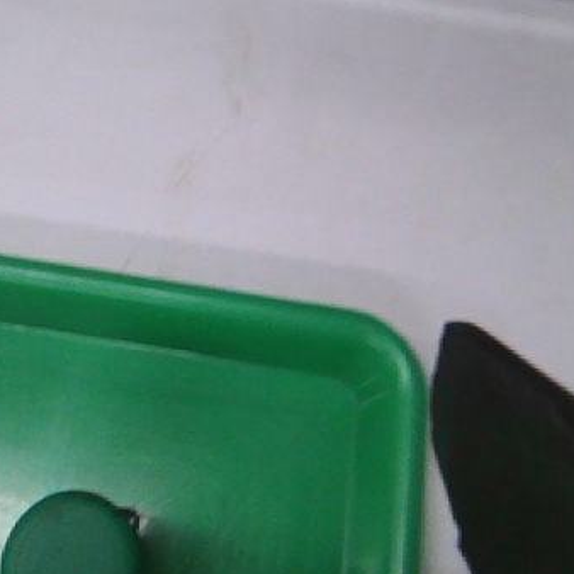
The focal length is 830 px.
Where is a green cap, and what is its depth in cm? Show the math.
Position in the image: (73, 544)
Endpoints: (7, 542), (138, 542)
Size in the image = 138 - 7 = 131 px
Physical size: about 3.6 cm
Depth = focal length * physical size / size in the image = 830 * 3.6 / 131 = 22.8 cm
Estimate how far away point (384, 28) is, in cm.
39.4
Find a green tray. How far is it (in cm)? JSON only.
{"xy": [255, 423], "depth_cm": 31.7}
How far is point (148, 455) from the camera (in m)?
0.311
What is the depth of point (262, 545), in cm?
30.0
